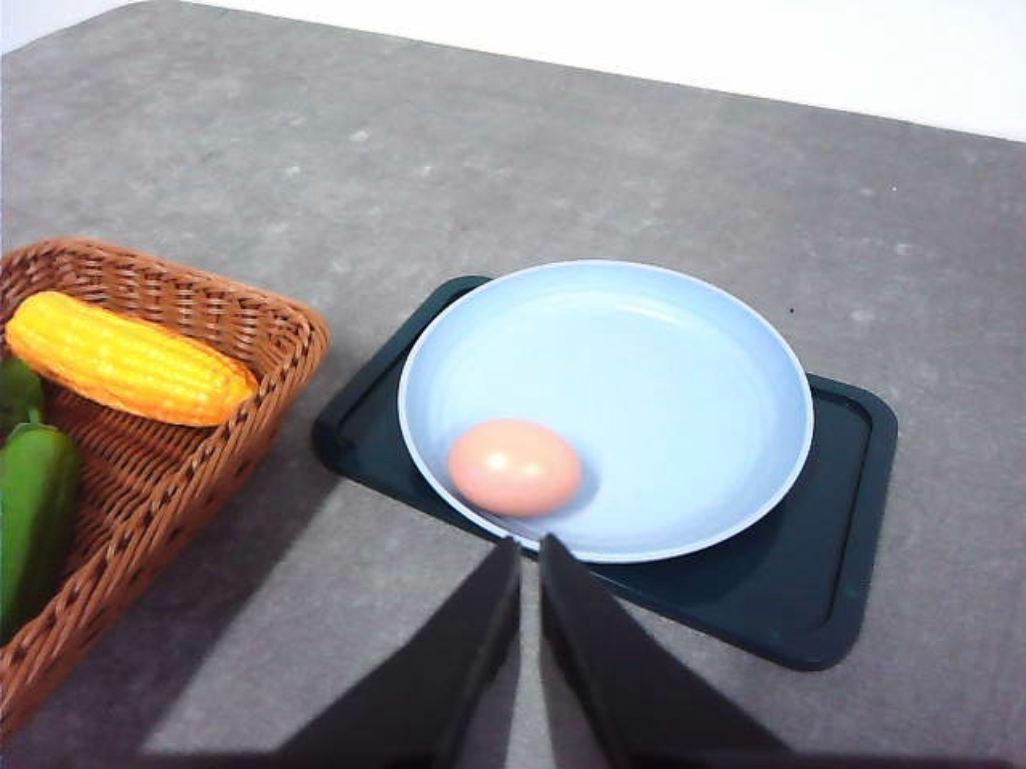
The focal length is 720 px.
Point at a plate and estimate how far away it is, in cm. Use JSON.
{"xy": [678, 396], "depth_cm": 37.6}
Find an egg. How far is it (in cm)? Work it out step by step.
Location: (510, 465)
Opposite edges: (448, 467), (581, 467)
Size in the image = 581 − 448 = 133 px
True size ≈ 5.7 cm
Distance = focal length × true size ÷ size in the image = 720 × 5.7 ÷ 133 = 30.9 cm
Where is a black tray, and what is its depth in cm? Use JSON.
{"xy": [778, 591], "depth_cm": 30.6}
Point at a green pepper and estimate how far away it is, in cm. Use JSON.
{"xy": [40, 460], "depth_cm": 30.8}
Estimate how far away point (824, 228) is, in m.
0.50
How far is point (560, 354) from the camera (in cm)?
39.8
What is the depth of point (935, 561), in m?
0.32
